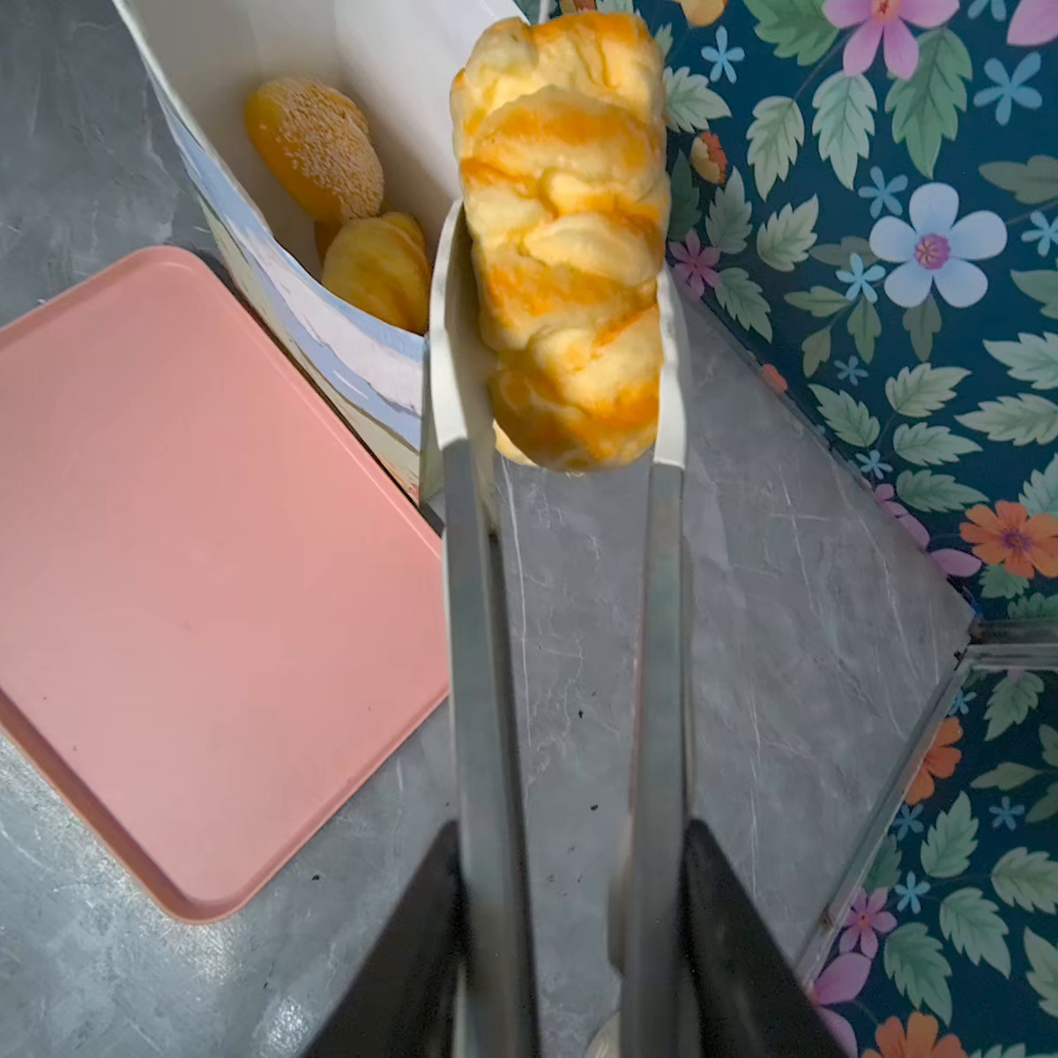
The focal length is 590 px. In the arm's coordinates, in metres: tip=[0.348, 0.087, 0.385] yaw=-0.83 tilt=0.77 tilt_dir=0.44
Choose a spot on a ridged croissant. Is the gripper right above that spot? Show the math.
Ridged croissant: pixel (379, 271)
Spot straight below the gripper: (422, 719)
Offset right in the picture ≈ -0.048 m
Offset up in the picture ≈ 0.254 m
Picture right, in the arm's axes = (cos(yaw), sin(yaw)) = (cos(-0.83), sin(-0.83)) = (0.675, -0.738)
Picture up, in the arm's axes = (-sin(yaw), cos(yaw)) = (0.738, 0.675)
Move = offset right * picture right + offset up * picture up = -0.048 * (0.675, -0.738) + 0.254 * (0.738, 0.675) = (0.155, 0.207) m
Target = tip + move = (0.348, 0.087) + (0.155, 0.207) = (0.503, 0.294) m
Distance to move = sqrt(0.155^2 + 0.207^2) = 0.259 m
Lined up (within 0.02 m)? 0.259 >= 0.02, so no
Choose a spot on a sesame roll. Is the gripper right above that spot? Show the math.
Sesame roll: pixel (316, 146)
Spot straight below the gripper: (422, 719)
Offset right in the picture ≈ -0.088 m
Offset up in the picture ≈ 0.305 m
Picture right, in the arm's axes = (cos(yaw), sin(yaw)) = (cos(-0.83), sin(-0.83)) = (0.675, -0.738)
Picture up, in the arm's axes = (-sin(yaw), cos(yaw)) = (0.738, 0.675)
Move = offset right * picture right + offset up * picture up = -0.088 * (0.675, -0.738) + 0.305 * (0.738, 0.675) = (0.166, 0.271) m
Target = tip + move = (0.348, 0.087) + (0.166, 0.271) = (0.514, 0.358) m
Distance to move = sqrt(0.166^2 + 0.271^2) = 0.318 m
Lined up (within 0.02 m)? 0.318 >= 0.02, so no
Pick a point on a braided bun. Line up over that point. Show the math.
Braided bun: pixel (562, 266)
Spot straight below the gripper: (422, 719)
Offset right in the picture ≈ 0.006 m
Offset up in the picture ≈ 0.113 m
Picture right, in the arm's axes = (cos(yaw), sin(yaw)) = (cos(-0.83), sin(-0.83)) = (0.675, -0.738)
Picture up, in the arm's axes = (-sin(yaw), cos(yaw)) = (0.738, 0.675)
Move = offset right * picture right + offset up * picture up = 0.006 * (0.675, -0.738) + 0.113 * (0.738, 0.675) = (0.087, 0.072) m
Target = tip + move = (0.348, 0.087) + (0.087, 0.072) = (0.435, 0.159) m
Distance to move = sqrt(0.087^2 + 0.072^2) = 0.113 m
Lined up before moving (within 0.02 m)? 0.113 >= 0.02, so no
